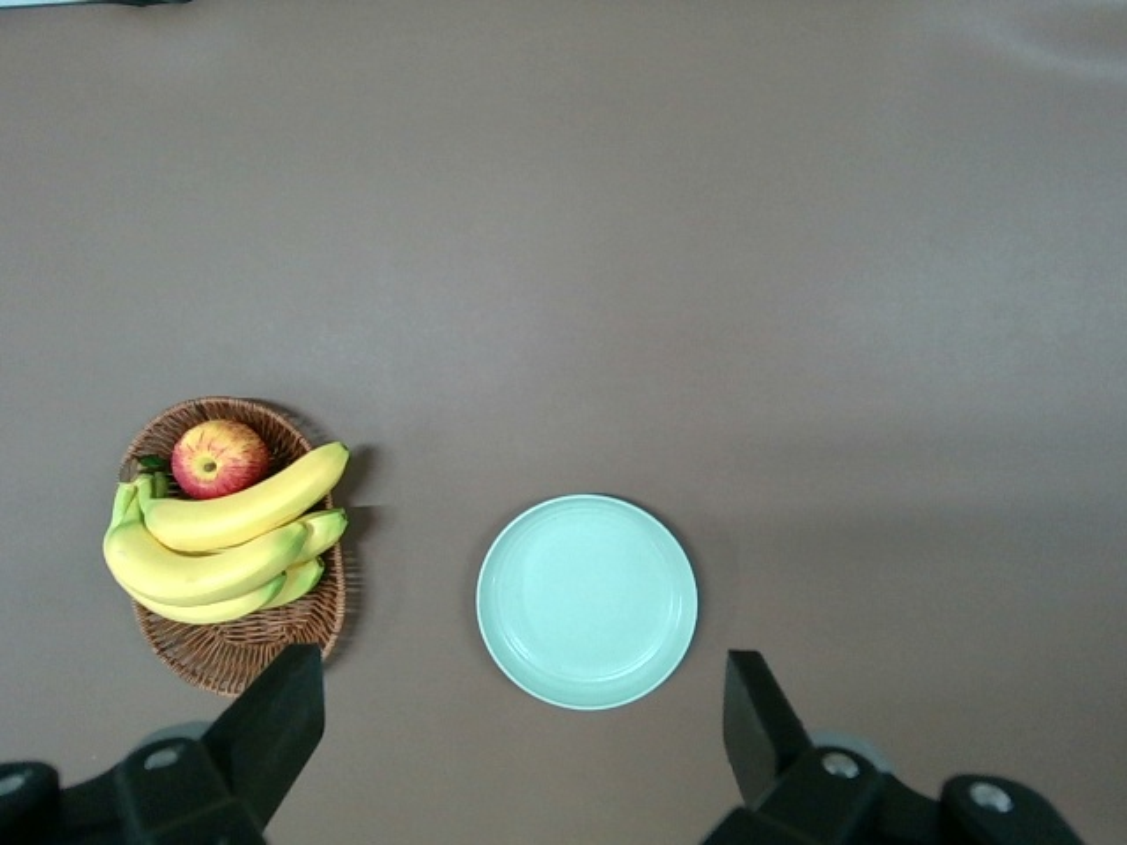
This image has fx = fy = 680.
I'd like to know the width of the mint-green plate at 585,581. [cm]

19.8 cm.

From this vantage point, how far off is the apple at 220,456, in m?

0.577 m.

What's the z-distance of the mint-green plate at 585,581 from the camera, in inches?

24.8 in.

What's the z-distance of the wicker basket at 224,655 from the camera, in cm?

64.7 cm.

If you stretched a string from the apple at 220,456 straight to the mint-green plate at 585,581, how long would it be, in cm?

33.6 cm.

